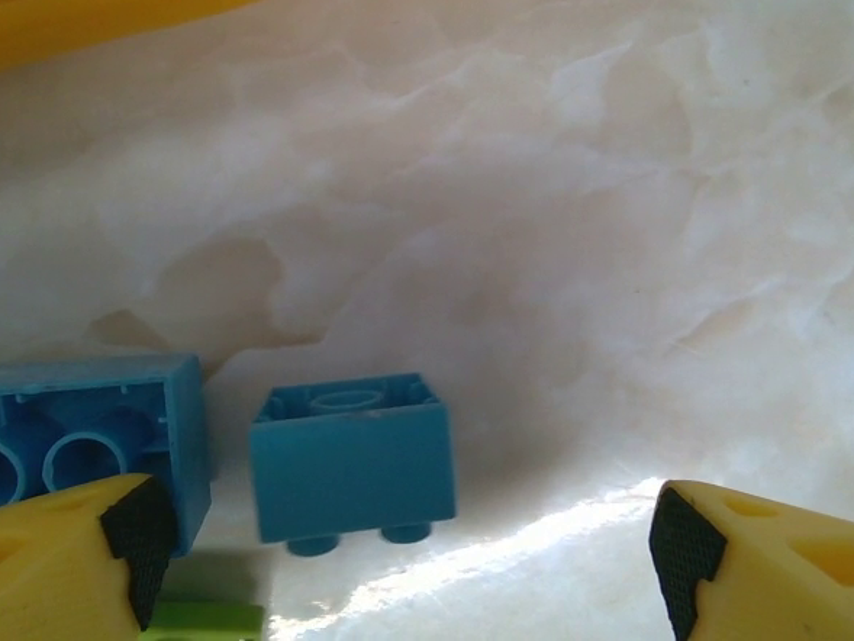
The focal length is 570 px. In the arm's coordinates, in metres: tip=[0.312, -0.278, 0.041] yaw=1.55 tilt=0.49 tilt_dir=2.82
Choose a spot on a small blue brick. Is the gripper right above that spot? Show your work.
Small blue brick: at (353, 469)
Where the gripper would land: (408, 505)
Offset right in the picture ≈ -0.009 m
Offset up in the picture ≈ 0.007 m
Picture right, in the arm's axes = (cos(yaw), sin(yaw)) = (cos(1.55), sin(1.55)) = (0.021, 1.000)
Picture up, in the arm's axes = (-sin(yaw), cos(yaw)) = (-1.000, 0.021)
Move = offset right × picture right + offset up × picture up = -0.009 × (0.021, 1.000) + 0.007 × (-1.000, 0.021) = (-0.007, -0.009) m
New position = tip + move = (0.312, -0.278) + (-0.007, -0.009) = (0.305, -0.287) m
Distance to move = √((-0.007)² + (-0.009)²) = 0.011 m
Lined up (within 0.02 m)? 0.011 < 0.02, so yes
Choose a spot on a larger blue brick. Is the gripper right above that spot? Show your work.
Larger blue brick: at (73, 445)
Where the gripper would land: (408, 505)
Offset right in the picture ≈ -0.058 m
Offset up in the picture ≈ 0.008 m
Picture right, in the arm's axes = (cos(yaw), sin(yaw)) = (cos(1.55), sin(1.55)) = (0.021, 1.000)
Picture up, in the arm's axes = (-sin(yaw), cos(yaw)) = (-1.000, 0.021)
Move = offset right × picture right + offset up × picture up = -0.058 × (0.021, 1.000) + 0.008 × (-1.000, 0.021) = (-0.009, -0.058) m
New position = tip + move = (0.312, -0.278) + (-0.009, -0.058) = (0.303, -0.336) m
Distance to move = √((-0.009)² + (-0.058)²) = 0.059 m
Lined up (within 0.02 m)? 0.059 ≥ 0.02, so no
